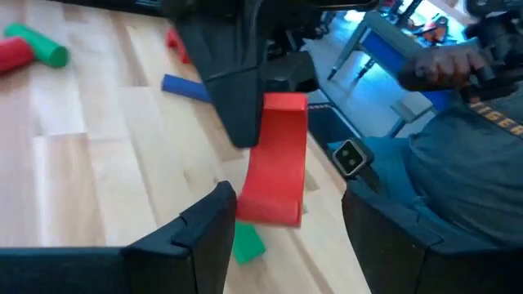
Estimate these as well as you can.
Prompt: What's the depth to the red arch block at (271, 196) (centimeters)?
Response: 11.5 cm

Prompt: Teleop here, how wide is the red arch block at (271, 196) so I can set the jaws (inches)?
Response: 1.0 in

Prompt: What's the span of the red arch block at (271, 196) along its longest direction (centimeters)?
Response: 5.9 cm

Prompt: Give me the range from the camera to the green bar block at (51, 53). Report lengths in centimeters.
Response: 31.7 cm

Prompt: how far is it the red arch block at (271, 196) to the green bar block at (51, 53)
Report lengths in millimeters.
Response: 357 mm

